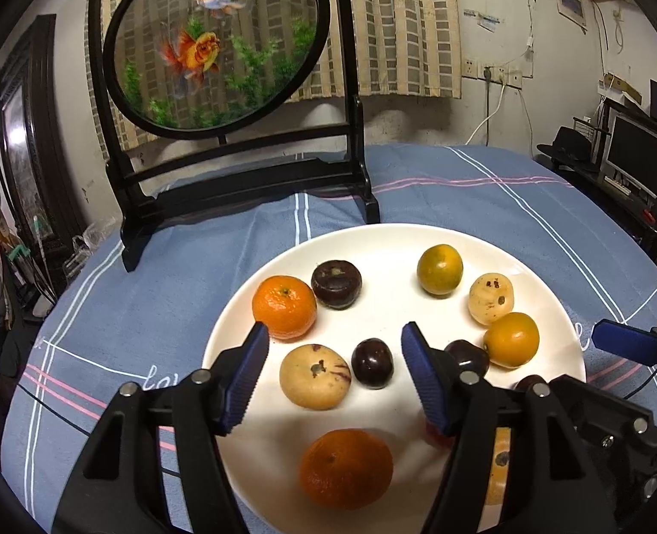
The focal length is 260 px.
How far does the pale fruit at (315, 377) lie from the point of view of this shot? If it isn't there, say "absent". -> 13.2 cm
The round goldfish screen at (214, 55) and the spot at (550, 303): which of them is farther from the lens? If it isn't there, say "absent". -> the round goldfish screen at (214, 55)
The white plate at (390, 252) and the spot at (416, 106): distance? If it isn't there, say "absent". -> 86.2 cm
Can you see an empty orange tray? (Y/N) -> N
